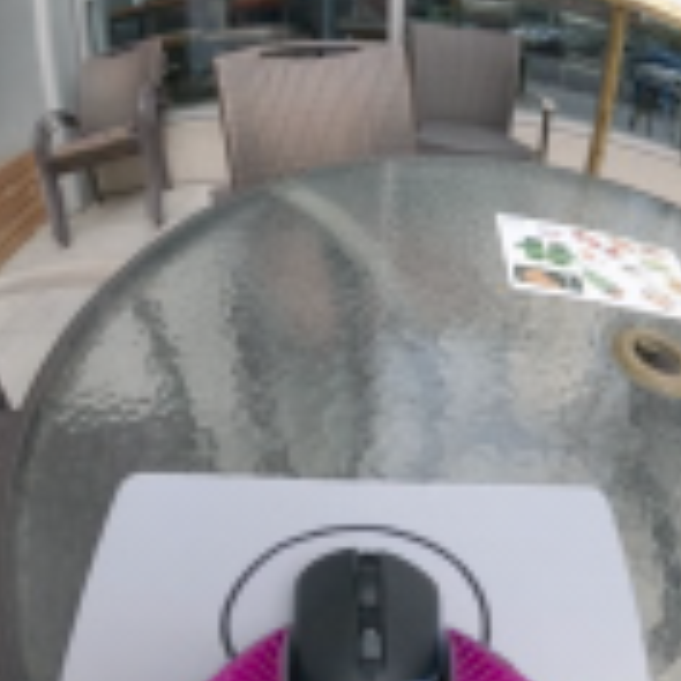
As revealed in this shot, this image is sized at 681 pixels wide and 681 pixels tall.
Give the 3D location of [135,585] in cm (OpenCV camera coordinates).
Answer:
(-10.0, 11.2, 20.7)

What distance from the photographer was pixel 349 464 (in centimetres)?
26.4

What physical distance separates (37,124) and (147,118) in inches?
23.43

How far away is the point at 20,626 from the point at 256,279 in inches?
12.40

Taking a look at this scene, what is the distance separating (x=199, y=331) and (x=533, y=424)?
9.57 inches

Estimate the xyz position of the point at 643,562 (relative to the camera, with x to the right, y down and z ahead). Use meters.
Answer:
(0.155, 0.105, 0.204)

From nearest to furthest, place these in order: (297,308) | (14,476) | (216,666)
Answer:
(216,666)
(14,476)
(297,308)

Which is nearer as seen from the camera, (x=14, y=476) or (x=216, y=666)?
(x=216, y=666)

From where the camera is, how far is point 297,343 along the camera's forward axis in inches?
13.82

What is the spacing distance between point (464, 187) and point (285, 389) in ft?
1.271

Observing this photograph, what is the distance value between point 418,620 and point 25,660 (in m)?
0.195

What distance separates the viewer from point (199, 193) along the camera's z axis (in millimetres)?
2767

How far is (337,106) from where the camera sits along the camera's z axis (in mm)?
1198

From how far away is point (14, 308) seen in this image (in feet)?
6.288

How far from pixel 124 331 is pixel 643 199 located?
673mm

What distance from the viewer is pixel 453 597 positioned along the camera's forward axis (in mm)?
199

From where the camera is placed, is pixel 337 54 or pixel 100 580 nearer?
pixel 100 580

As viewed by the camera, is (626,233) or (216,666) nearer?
(216,666)

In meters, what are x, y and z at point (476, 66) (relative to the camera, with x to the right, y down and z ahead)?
(0.615, -1.355, 2.101)

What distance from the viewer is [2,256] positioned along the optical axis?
2373 millimetres

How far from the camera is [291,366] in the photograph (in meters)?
0.331

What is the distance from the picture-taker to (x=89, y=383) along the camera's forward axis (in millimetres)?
331

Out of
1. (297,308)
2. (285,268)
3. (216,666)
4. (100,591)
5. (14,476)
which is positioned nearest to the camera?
(216,666)
